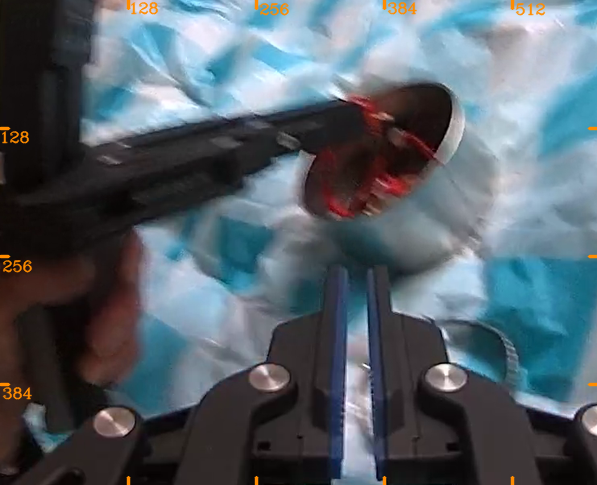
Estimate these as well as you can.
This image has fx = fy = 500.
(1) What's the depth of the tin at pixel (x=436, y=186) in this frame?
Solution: ~215 millimeters
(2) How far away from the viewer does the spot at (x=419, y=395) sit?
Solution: ~79 millimeters
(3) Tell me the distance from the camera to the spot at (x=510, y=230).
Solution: ~204 millimeters
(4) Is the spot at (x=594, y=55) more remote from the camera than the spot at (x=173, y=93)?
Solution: no
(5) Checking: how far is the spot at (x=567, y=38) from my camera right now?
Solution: ~244 millimeters
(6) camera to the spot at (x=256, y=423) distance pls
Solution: ~77 millimeters
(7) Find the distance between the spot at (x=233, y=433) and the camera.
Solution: ~72 millimeters
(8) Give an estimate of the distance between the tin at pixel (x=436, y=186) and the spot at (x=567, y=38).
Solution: ~137 millimeters
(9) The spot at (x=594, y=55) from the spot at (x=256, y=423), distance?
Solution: ~251 millimeters
